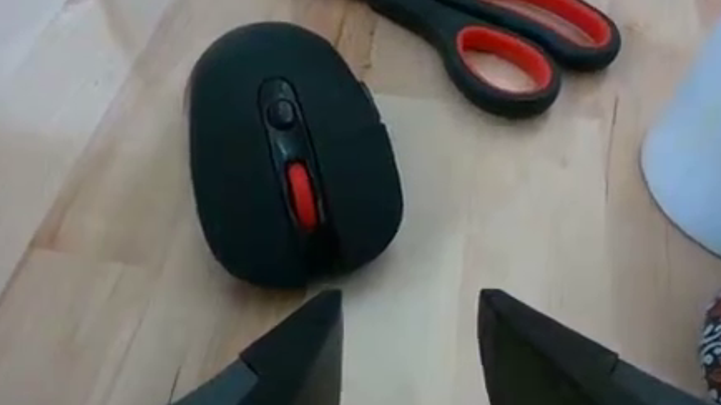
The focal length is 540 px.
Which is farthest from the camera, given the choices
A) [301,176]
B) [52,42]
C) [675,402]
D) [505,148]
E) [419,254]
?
[52,42]

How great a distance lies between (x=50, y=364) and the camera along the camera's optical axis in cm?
15.2

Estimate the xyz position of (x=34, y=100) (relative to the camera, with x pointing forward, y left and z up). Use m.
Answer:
(0.209, 0.127, 0.040)

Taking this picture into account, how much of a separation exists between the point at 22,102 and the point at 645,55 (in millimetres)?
253

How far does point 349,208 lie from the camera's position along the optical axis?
153mm

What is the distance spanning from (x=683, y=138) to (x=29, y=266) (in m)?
0.21

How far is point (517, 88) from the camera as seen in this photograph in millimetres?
212

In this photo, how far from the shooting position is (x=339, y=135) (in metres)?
0.16

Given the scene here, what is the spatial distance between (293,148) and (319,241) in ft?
0.09

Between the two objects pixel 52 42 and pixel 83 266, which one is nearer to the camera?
pixel 83 266

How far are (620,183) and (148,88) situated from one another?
0.595 ft

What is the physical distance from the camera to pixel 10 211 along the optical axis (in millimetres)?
181

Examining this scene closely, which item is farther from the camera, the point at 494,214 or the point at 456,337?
the point at 494,214

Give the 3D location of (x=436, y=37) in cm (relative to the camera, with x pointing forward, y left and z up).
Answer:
(22.1, -3.1, 6.7)

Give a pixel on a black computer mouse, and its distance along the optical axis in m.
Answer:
(294, 171), 0.152 m

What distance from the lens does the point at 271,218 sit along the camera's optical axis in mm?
150

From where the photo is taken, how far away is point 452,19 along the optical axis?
0.22 meters

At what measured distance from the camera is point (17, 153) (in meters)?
0.19
